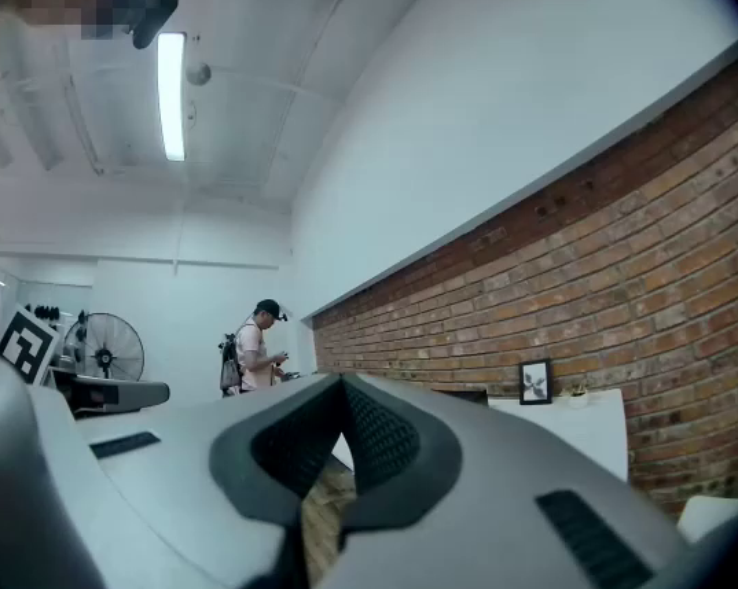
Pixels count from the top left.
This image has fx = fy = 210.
How far is point <436, 320> located from point <330, 142>? In metres, please.
=> 1.86m
What's the depth to point <330, 142>? In metres, please.
=> 1.67m
Taking 1m as the threshold, is point <279, 275> beyond it from the camera? Write 1 for yes and 0 for no.
=> 1
In this picture, how far from the camera is point <492, 397>? In metres, please.
=> 0.75m
distance camera point <436, 320>
In metres, please.
=> 1.00m
